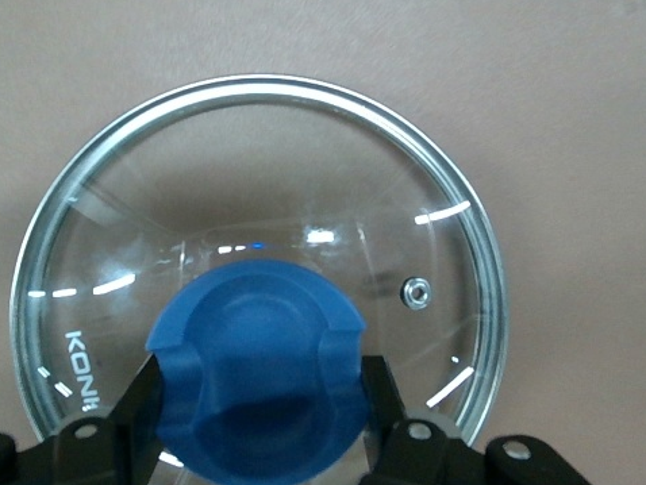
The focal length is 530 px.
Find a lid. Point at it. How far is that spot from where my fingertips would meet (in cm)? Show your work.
Where the fingertips would meet: at (267, 379), depth: about 16.4 cm
Lid: at (234, 169), depth: about 18.9 cm
Ahead = object depth - fingertip depth = 18.9 - 16.4 = 2.5 cm
Right of the fingertips: about -1.3 cm
Down from the fingertips: about -6.7 cm
Distance = sqrt(ahead^2 + right^2 + down^2) = sqrt(2.5^2 + (-1.3)^2 + (-6.7)^2) = 7.3 cm
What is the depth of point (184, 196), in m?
0.19
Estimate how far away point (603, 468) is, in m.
0.22
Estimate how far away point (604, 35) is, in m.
0.20
